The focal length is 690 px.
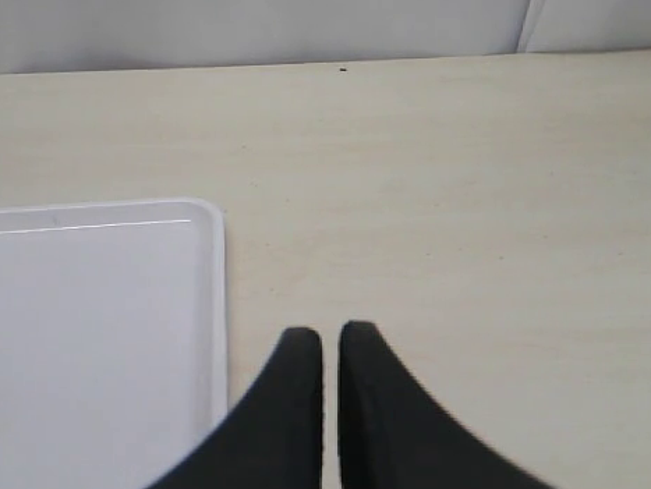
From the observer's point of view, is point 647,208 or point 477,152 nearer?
point 647,208

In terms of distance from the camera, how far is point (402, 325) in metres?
0.40

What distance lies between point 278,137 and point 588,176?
25.0 cm

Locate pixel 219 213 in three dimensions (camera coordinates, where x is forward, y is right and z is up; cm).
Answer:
(46.9, -7.3, 2.1)

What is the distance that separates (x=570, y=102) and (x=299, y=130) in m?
0.26

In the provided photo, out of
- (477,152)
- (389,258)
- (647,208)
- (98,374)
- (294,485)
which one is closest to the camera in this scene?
(294,485)

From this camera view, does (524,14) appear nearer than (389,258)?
No

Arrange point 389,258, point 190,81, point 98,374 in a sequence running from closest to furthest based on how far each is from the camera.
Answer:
1. point 98,374
2. point 389,258
3. point 190,81

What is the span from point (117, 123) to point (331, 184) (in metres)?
0.21

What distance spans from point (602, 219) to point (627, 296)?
8.1cm

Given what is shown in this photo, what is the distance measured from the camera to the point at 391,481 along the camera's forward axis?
0.226 feet

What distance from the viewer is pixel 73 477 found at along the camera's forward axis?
0.32 meters

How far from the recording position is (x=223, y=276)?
0.42m

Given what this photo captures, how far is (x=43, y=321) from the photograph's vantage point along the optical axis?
401mm

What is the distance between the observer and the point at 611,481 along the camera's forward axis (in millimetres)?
328

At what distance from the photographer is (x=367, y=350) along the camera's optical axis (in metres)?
0.10

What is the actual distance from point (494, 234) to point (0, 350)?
317mm

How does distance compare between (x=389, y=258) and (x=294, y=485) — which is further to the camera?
(x=389, y=258)

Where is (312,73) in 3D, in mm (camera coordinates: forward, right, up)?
(688, -13, 174)

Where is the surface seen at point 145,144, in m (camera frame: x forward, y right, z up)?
(0.566, -0.150, 0.084)

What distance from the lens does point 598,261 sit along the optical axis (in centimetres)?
45.6

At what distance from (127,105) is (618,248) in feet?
1.41

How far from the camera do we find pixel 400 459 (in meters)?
0.07
